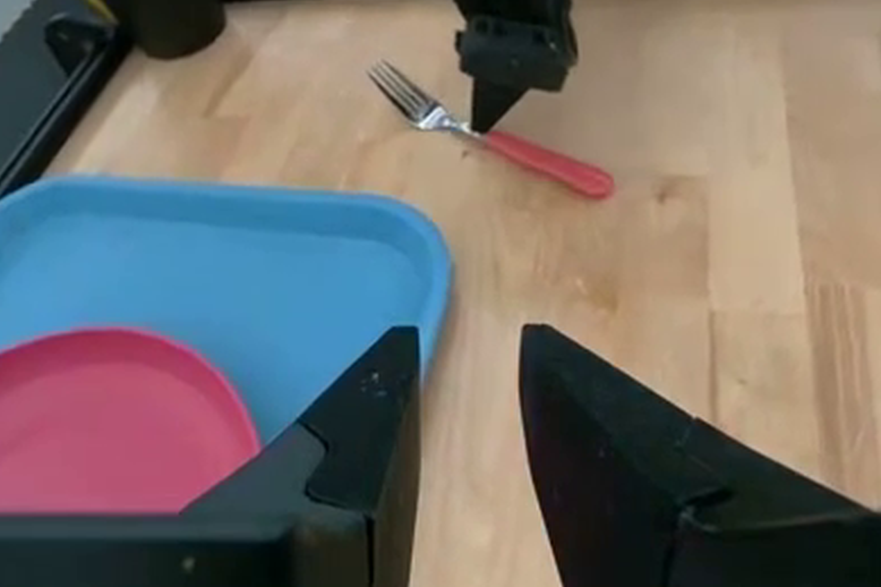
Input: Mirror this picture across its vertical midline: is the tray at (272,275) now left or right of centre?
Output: right
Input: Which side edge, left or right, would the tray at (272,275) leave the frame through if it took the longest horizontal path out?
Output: right
